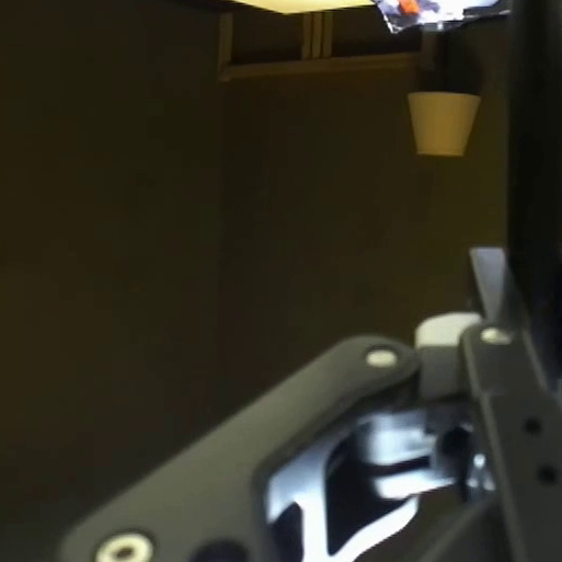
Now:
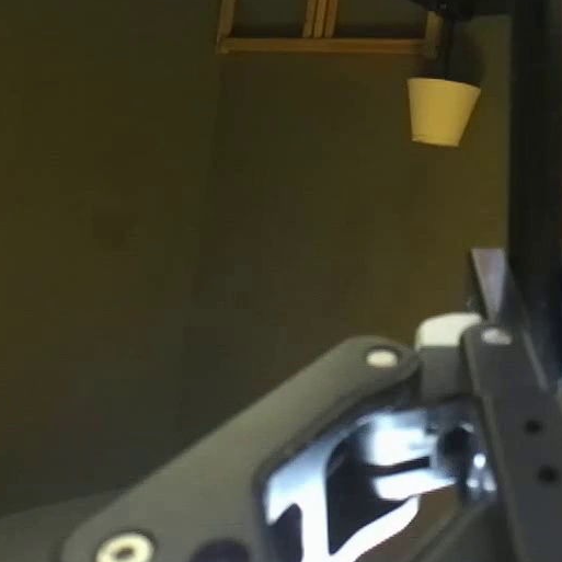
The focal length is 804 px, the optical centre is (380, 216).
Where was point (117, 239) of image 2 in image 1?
[138, 274]
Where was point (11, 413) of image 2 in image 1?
[49, 455]
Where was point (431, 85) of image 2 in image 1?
[432, 99]
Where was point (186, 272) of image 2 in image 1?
[209, 299]
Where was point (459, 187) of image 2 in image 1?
[468, 196]
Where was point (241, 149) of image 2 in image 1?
[251, 174]
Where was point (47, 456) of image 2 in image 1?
[88, 493]
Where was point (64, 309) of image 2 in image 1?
[91, 348]
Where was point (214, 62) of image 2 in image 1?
[217, 90]
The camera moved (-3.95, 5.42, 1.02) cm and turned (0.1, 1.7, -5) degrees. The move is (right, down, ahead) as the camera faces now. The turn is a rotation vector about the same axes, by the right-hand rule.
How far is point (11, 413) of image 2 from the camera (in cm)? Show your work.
Same point in image 1: (49, 455)
Lens distortion: small
Without the rotation = (49, 455) rotated by (-0.1, -1.7, 5) degrees = (1, 428)
Disparity in y = 428 - 413 = 15 px
Pixels from centre = 428 - 216 = 212 px
Depth = (focal length · move down - pixels from centre · move ahead) / disparity = (804 · 5.42 - 212 · 1.02) / 15 = (4357.68 - 216.24) / 15 = 4141.44 / 15 = 276.1 cm
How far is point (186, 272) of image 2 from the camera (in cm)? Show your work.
Same point in image 1: (209, 299)
Lens distortion: small
Without the rotation = (209, 299) rotated by (-0.1, -1.7, 5) degrees = (177, 285)
Disparity in y = 285 - 272 = 13 px
Pixels from centre = 285 - 216 = 69 px
Depth = (focal length · move down - pixels from centre · move ahead) / disparity = (804 · 5.42 - 69 · 1.02) / 13 = (4357.68 - 70.38) / 13 = 4287.3 / 13 = 329.8 cm
